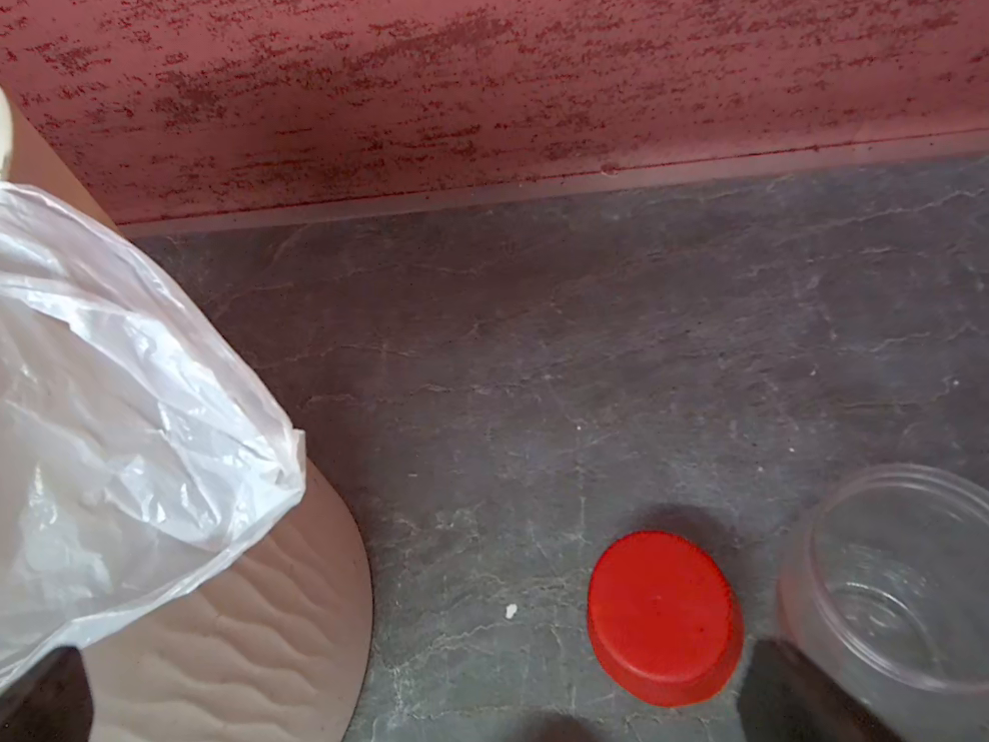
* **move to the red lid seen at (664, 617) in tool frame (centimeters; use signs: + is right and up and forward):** 11.5, -16.9, 15.6
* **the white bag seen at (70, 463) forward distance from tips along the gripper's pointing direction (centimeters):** 6.7
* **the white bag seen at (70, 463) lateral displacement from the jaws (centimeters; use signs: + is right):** -8.3
